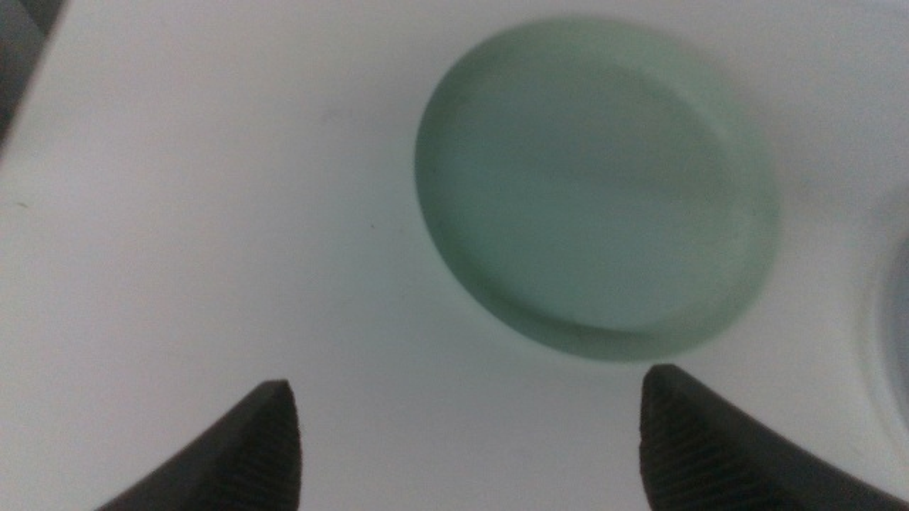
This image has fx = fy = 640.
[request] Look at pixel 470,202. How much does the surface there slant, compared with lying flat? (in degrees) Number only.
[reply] 1
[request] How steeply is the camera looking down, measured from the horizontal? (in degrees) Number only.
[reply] 68
